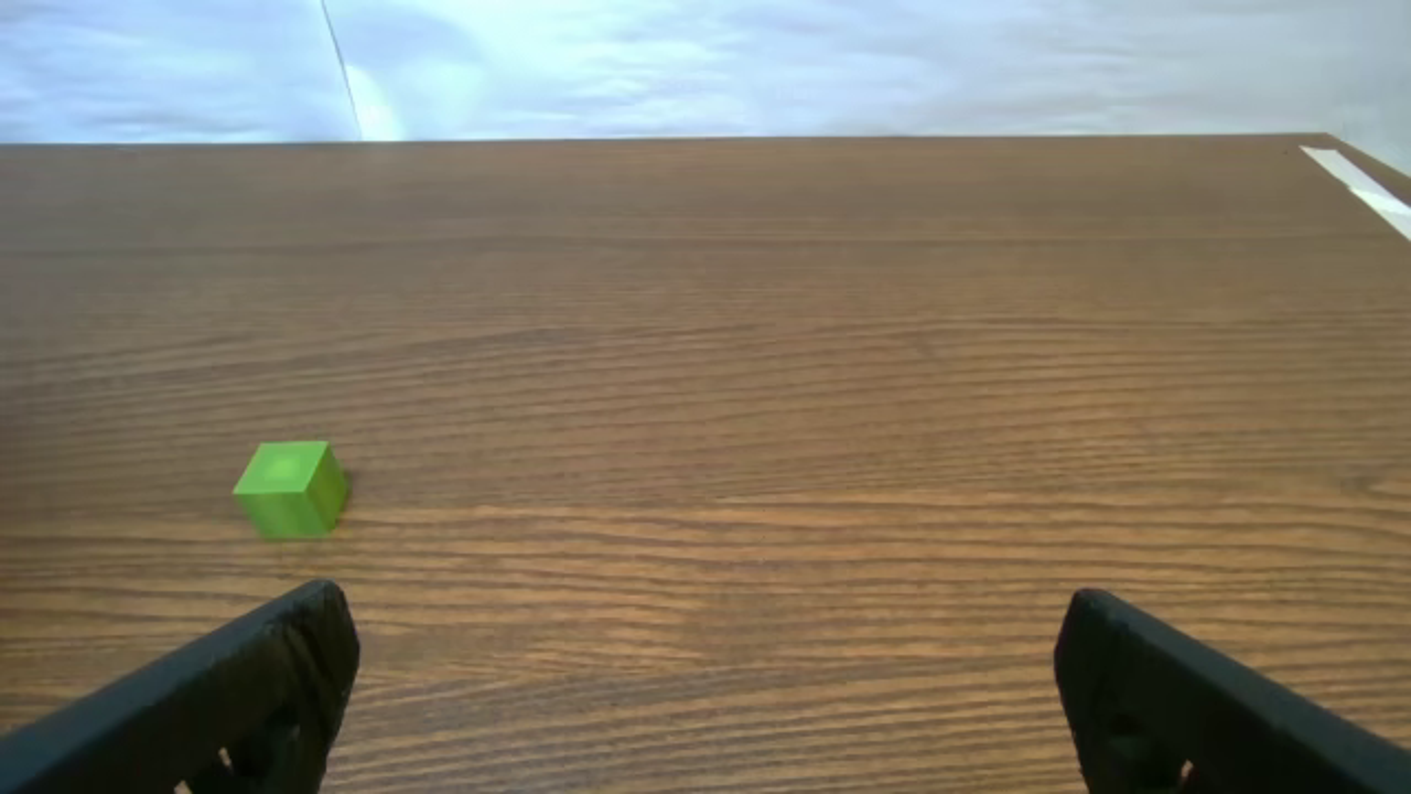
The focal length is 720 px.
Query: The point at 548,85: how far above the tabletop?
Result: 4.0 centimeters
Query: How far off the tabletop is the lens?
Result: 22.2 centimeters
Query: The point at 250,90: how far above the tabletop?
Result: 3.9 centimeters
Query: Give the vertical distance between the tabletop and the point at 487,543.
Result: 0.0 centimeters
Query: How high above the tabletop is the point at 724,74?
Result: 4.8 centimeters
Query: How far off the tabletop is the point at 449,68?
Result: 5.3 centimeters
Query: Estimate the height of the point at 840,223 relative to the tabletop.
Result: 0.0 centimeters
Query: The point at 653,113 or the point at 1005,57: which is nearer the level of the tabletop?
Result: The point at 653,113
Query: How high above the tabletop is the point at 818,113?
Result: 1.7 centimeters
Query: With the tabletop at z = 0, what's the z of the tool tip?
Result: 13.4 centimeters
